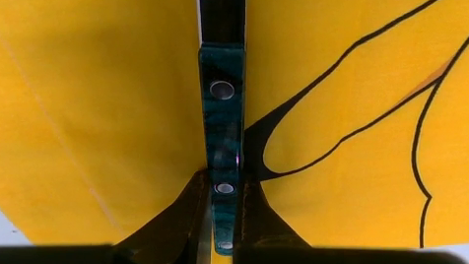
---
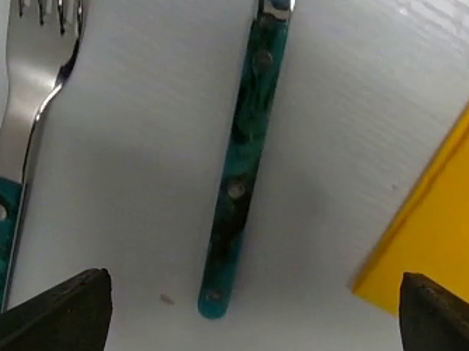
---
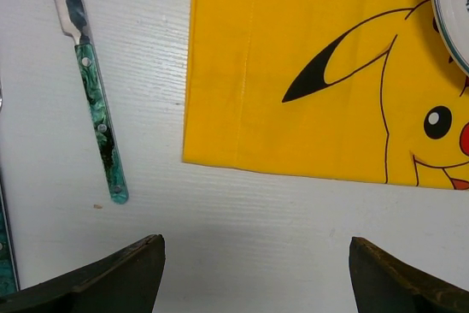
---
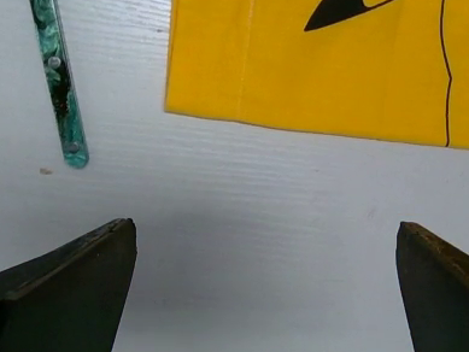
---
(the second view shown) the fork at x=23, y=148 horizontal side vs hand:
left
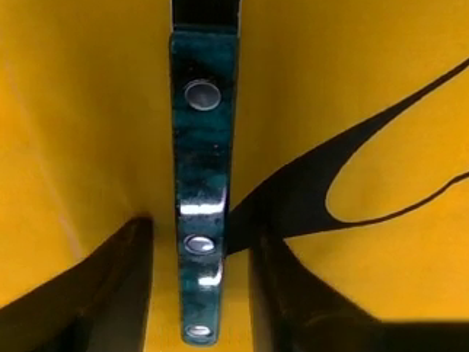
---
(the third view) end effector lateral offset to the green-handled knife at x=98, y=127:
left: 0.120 m
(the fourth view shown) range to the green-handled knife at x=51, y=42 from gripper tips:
0.175 m
